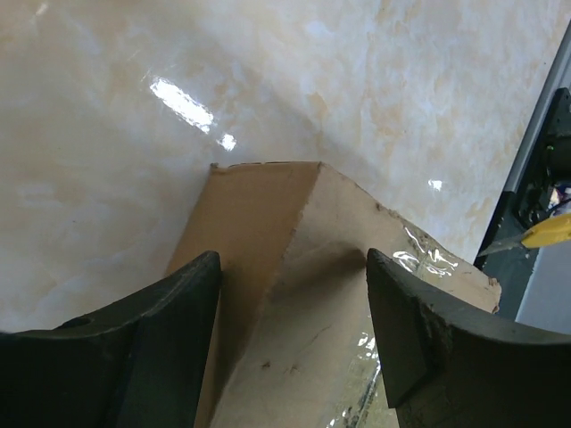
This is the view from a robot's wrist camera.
Question: State whether the yellow utility knife at x=554, y=231 appears left or right of the gripper.
(1) left
(2) right
Answer: 2

Question: The yellow utility knife at x=554, y=231: how far in front of the fingers, along the direction the hand points, in inches?
Answer: 0.5 inches

